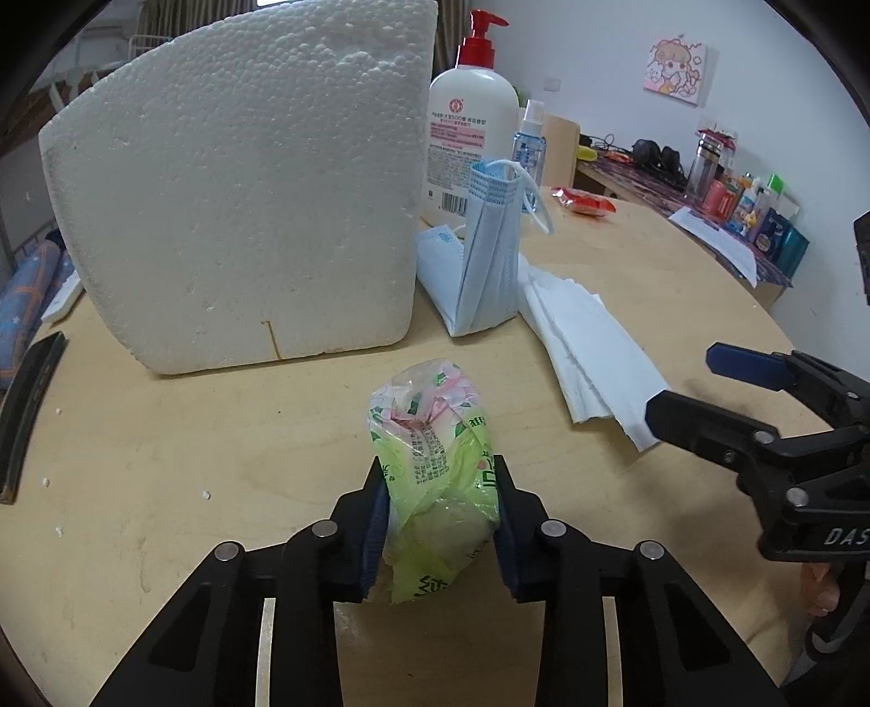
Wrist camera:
**Question:** Please report the distance between the lens and the tissue packet.
**Answer:** Around 10.5 cm.

**Question:** How wide do my fingers need to spread to hold the tissue packet?
**Answer:** Around 3.4 cm.

**Question:** dist the foam block at (240, 185) to the tissue packet at (433, 452)?
**Answer:** Around 11.6 cm.

